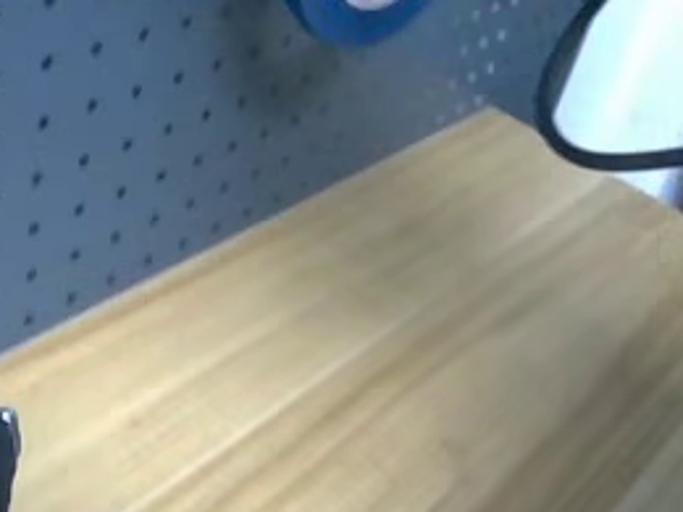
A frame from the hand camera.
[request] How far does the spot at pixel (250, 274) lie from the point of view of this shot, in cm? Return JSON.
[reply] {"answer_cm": 50.7}
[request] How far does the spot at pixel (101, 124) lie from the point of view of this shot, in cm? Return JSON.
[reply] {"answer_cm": 39.8}
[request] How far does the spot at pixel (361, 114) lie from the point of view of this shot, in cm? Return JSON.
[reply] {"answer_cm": 57.1}
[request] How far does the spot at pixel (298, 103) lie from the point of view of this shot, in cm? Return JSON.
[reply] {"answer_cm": 51.1}
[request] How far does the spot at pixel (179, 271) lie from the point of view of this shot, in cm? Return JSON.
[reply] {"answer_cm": 49.6}
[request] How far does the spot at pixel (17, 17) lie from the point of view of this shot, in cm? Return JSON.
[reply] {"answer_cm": 33.7}
